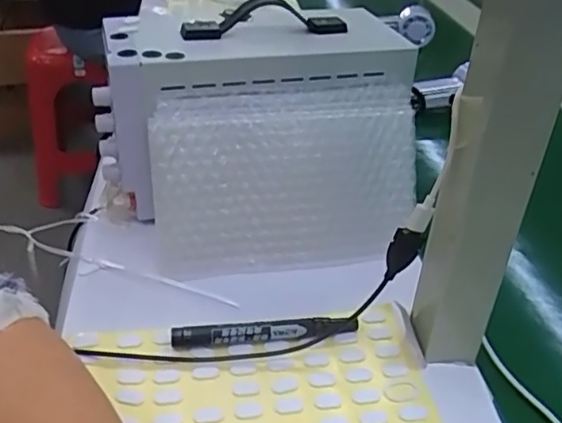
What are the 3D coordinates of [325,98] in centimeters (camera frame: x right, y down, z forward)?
(3.6, -9.3, 49.1)

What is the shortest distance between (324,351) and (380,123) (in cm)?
19.3

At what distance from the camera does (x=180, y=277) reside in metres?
0.467

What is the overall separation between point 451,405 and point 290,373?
4.32 inches

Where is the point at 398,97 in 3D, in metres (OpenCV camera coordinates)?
(0.102, -0.099, 0.519)

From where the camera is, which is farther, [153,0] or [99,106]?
[153,0]

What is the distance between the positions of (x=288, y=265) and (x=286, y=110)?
0.414ft

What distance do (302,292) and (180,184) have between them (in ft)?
0.438

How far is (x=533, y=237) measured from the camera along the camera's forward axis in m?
0.622

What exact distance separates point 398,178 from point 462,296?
0.357ft

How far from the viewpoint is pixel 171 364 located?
40.3 centimetres

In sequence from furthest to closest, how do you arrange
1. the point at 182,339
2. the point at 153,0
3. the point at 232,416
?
the point at 153,0, the point at 182,339, the point at 232,416

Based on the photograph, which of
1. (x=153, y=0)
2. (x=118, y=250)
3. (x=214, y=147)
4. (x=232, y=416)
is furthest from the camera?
(x=153, y=0)

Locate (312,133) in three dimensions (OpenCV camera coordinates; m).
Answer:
(0.025, -0.063, 0.477)

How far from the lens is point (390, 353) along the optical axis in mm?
414

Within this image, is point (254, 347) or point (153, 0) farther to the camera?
point (153, 0)

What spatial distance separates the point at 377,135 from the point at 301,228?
99 mm

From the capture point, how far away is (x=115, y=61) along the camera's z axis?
459 mm

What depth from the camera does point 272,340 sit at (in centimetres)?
42.0

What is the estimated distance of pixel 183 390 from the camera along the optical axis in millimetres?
385

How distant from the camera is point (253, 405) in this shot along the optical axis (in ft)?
1.235

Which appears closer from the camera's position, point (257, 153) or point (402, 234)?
point (402, 234)

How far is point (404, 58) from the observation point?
0.532 m
